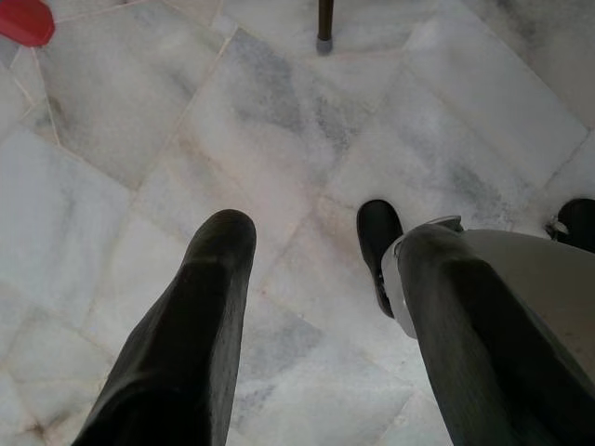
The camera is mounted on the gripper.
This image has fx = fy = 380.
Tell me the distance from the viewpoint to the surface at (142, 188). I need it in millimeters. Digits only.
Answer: 665
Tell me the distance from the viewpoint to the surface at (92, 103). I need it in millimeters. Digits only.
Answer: 662
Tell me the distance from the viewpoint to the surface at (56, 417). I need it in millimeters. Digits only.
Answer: 733
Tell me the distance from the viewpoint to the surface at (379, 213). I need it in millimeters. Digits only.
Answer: 606
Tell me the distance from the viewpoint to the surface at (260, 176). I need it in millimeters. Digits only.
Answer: 642
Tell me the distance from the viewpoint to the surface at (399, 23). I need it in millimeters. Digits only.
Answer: 600
